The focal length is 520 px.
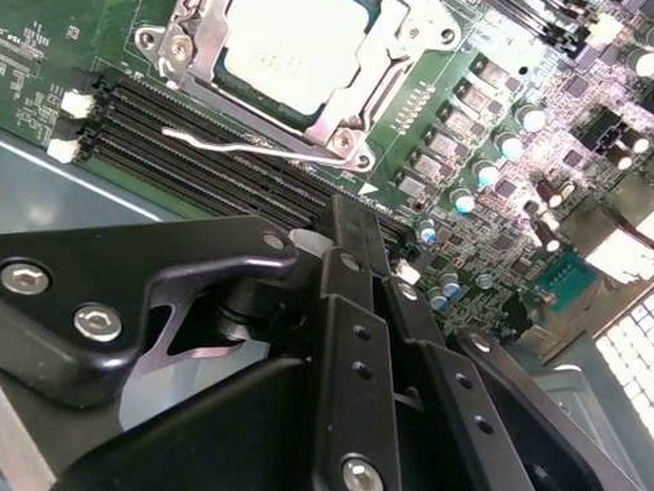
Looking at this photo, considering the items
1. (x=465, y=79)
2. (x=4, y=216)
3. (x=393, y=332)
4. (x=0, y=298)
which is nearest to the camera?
(x=0, y=298)

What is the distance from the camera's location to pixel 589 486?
0.284ft

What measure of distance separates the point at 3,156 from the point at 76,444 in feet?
0.579

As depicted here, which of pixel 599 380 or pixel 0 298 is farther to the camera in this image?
pixel 599 380

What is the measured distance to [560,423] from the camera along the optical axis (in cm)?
10.0

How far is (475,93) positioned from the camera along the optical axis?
19.4 centimetres

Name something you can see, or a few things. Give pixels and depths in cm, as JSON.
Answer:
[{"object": "motherboard", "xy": [11, 30], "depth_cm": 18.8}, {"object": "socket", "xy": [407, 30], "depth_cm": 18.3}]

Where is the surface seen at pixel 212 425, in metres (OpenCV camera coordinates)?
(-0.015, 0.024, 0.067)

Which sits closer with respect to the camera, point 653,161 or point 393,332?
point 393,332

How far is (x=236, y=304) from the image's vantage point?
0.107 metres

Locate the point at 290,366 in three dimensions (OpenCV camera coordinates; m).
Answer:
(-0.006, 0.020, 0.085)

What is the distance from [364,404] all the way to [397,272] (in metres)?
0.152

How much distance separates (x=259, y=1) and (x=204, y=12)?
0.065ft

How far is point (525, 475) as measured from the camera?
0.076 m

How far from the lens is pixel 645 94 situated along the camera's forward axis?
201 millimetres

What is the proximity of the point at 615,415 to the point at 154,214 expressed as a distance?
0.198 meters

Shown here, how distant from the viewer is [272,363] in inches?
3.35

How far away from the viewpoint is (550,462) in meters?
0.095
